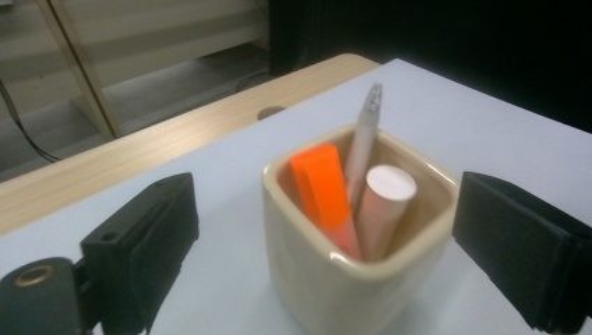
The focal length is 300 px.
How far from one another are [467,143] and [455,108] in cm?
7.7

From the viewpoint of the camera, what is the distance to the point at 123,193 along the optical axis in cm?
27.8

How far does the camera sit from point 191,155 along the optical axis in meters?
0.32

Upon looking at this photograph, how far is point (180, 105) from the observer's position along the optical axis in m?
1.62

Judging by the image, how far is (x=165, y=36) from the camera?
53.34 inches

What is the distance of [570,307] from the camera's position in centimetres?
6.1

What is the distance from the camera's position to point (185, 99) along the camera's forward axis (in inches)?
65.64

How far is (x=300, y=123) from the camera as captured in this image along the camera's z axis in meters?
0.37

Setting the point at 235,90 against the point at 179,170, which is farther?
the point at 235,90

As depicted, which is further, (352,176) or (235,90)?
(235,90)

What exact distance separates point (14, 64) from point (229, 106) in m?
1.08

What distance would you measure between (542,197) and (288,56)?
145.9cm

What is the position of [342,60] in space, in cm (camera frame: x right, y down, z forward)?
(8.5, -19.6, 55.4)

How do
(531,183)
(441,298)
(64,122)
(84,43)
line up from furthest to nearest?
(64,122) > (84,43) > (531,183) > (441,298)

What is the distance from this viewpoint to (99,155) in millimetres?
345

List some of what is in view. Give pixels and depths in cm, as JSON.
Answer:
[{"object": "grey pen", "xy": [366, 131], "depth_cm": 17.1}, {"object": "orange marker", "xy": [321, 189], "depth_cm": 15.3}]

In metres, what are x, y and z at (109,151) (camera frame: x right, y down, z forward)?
(-0.218, -0.019, 0.351)

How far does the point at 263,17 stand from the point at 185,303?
1794 mm
